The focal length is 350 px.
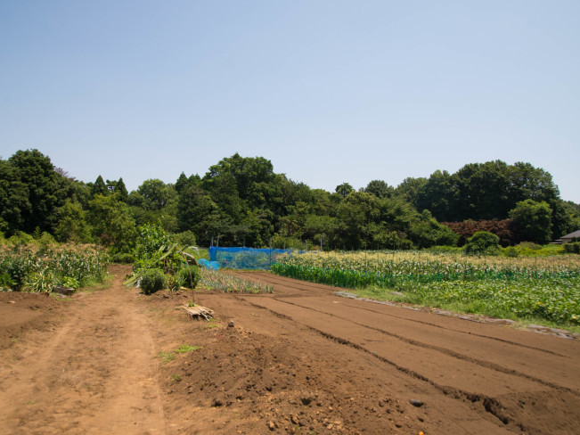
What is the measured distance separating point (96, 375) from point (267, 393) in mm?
3182

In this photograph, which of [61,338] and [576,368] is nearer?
[576,368]

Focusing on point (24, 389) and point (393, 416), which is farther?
point (24, 389)

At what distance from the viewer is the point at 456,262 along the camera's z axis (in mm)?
20635

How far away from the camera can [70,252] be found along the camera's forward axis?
55.3ft

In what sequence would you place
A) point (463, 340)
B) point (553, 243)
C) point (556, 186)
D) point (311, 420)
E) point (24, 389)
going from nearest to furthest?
point (311, 420), point (24, 389), point (463, 340), point (553, 243), point (556, 186)

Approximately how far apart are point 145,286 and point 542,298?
14.3 meters

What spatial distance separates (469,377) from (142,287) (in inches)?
503

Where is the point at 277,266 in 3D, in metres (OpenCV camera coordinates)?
(-1.02, 4.03, 28.55)

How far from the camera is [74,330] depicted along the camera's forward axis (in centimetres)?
868

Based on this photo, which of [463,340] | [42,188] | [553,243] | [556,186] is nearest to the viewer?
[463,340]

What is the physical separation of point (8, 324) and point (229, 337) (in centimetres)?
519

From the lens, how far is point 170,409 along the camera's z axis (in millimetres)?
4847

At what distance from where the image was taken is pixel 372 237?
4375cm

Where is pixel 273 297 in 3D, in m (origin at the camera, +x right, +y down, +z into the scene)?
(-0.71, 3.50, 15.41)

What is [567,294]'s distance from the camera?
11.5 meters

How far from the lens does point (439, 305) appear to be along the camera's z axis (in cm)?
1262

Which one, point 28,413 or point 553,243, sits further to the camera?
point 553,243

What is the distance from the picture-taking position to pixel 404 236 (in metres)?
45.4

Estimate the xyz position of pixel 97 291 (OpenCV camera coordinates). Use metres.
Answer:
(-8.39, 3.25, 15.24)

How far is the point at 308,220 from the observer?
5028 cm

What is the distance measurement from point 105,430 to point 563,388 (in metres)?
6.08

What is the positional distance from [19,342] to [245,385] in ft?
17.3
